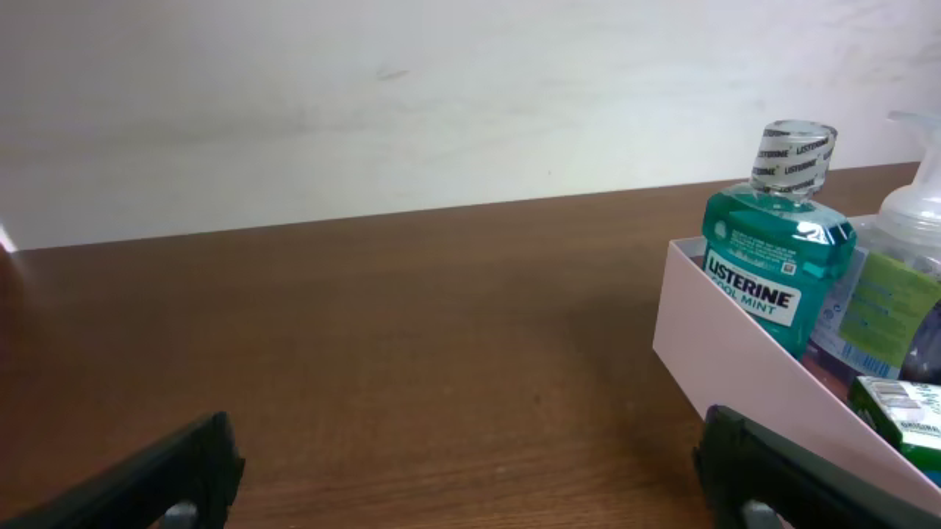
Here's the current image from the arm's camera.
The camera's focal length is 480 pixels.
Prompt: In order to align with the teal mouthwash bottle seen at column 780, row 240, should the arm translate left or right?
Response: Right

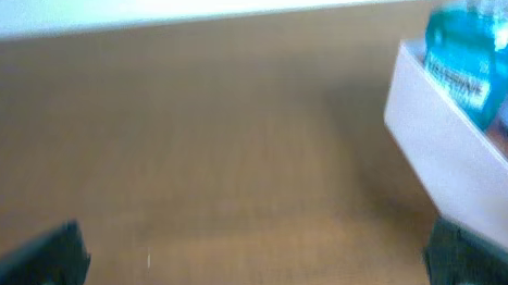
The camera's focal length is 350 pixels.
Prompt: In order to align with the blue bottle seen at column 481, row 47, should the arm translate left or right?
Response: Right

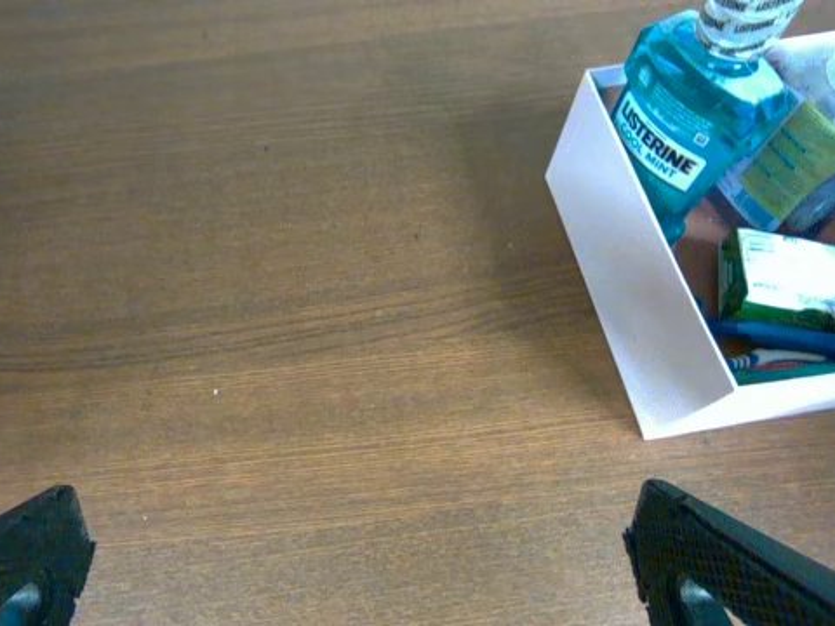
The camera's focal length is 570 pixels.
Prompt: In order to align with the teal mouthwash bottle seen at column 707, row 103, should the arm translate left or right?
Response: Right

